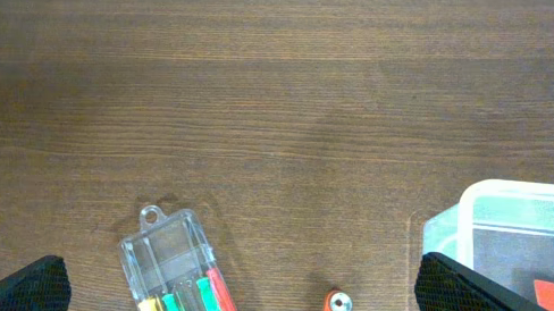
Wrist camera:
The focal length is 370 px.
Would the hand remain short of the screwdriver case at (187, 309) following a 20 centimetres forward move along its axis? (yes/no)
No
If you want to line up with the screwdriver case at (187, 309), is it a left or a right move?
I'm going with left.
vertical offset, wrist-cam image, gripper line to the screwdriver case at (187, 309)
No need to be exact.
You need 18 centimetres down.
